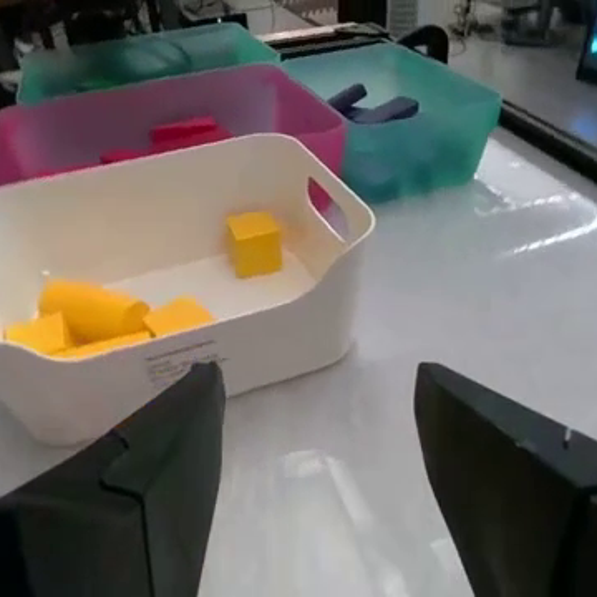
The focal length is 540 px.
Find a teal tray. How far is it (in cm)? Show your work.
Location: (105, 65)
Edges: (22, 80), (258, 39)
Size in pixels = sqrt((258 - 22)**2 + (80 - 39)**2) = 240 px
Actual size ~ 26.1 cm
Distance = focal length * actual size / size in pixels = 540 * 26.1 / 240 = 58.7 cm
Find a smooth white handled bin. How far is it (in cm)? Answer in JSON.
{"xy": [116, 226], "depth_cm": 34.2}
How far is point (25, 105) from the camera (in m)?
0.469
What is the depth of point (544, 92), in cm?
241.7
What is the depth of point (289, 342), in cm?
26.0
